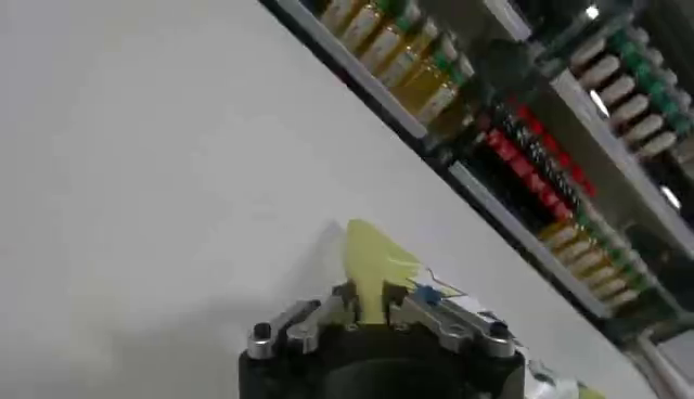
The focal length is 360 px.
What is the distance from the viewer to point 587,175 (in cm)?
138.7

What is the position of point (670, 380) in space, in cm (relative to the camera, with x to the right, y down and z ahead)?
(94.0, 51.3, 104.1)

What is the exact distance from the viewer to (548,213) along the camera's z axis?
115.2 centimetres

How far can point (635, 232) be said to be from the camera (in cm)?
145.7

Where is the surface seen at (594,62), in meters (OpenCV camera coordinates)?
(0.664, -0.381, 0.955)

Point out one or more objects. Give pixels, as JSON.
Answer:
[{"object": "T-shirt", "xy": [374, 260]}]

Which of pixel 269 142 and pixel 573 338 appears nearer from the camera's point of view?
pixel 269 142

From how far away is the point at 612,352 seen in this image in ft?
2.193

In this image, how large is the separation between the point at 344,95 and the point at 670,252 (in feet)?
4.852

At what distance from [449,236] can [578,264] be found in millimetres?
1051

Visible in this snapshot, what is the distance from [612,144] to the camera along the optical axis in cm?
101.8

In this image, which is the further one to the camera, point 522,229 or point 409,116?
point 522,229

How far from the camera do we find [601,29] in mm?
792

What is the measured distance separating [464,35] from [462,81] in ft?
0.995

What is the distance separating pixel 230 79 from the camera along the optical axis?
0.292 meters

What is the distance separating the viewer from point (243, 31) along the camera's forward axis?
14.40 inches

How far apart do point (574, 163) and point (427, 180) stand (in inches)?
33.22

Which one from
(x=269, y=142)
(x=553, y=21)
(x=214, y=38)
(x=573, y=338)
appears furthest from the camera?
(x=553, y=21)
